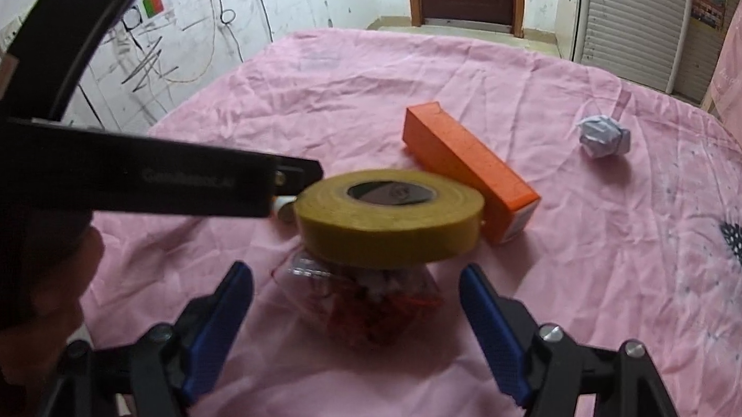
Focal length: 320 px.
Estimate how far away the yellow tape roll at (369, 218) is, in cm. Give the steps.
Real size: about 6.6 cm
Edge pixels: (297, 219), (480, 219)
Apparent size = 480 - 297 = 183 px
Distance = focal length * real size / apparent size = 320 * 6.6 / 183 = 11.5 cm
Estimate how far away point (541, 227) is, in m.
0.146
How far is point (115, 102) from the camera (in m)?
0.768
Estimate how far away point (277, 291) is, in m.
0.144
